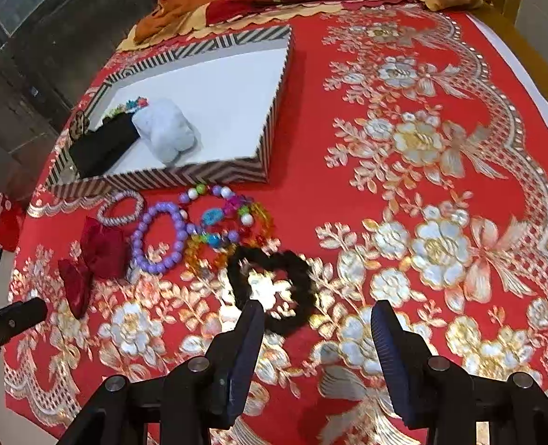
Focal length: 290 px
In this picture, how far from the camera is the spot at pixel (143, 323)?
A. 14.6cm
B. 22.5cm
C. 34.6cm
B

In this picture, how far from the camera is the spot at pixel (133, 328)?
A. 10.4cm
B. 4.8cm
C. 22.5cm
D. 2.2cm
C

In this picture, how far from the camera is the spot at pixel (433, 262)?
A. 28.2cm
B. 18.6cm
B

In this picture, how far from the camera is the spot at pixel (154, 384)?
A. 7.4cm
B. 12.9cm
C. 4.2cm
A

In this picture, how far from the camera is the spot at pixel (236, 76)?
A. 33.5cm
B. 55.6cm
A

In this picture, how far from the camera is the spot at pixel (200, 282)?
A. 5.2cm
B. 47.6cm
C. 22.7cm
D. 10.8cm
C

